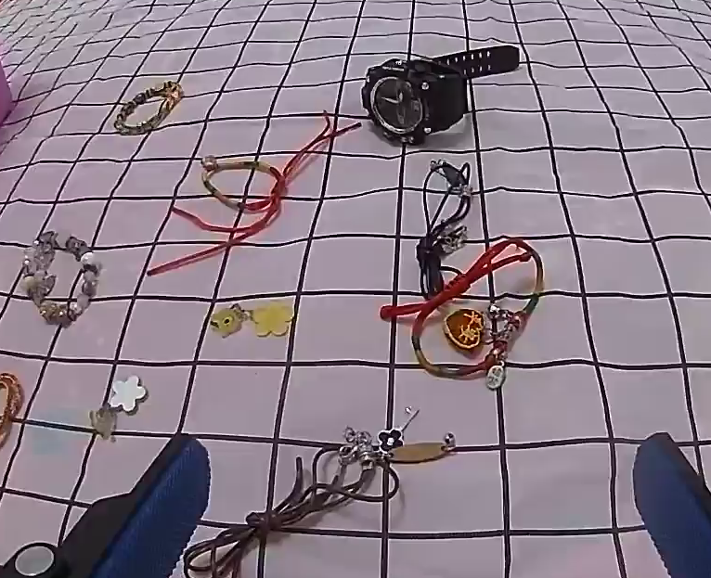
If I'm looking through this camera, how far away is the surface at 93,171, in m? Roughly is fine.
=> 0.37 metres
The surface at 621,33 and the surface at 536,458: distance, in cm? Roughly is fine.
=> 40 centimetres
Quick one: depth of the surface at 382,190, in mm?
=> 327 millimetres
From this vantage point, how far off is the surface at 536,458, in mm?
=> 218 millimetres
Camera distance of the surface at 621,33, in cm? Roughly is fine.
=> 43 centimetres
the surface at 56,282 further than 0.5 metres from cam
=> No
